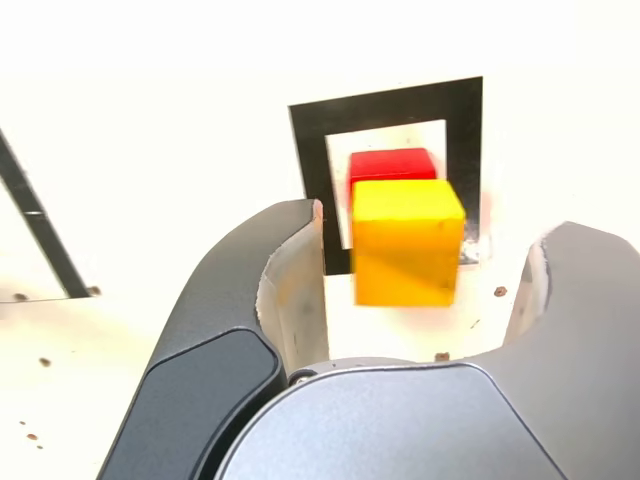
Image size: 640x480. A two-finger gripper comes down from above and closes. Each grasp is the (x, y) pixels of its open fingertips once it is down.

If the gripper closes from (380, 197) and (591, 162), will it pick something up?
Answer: No

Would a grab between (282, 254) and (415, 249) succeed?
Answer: No

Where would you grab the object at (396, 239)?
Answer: [[329, 230], [472, 224]]

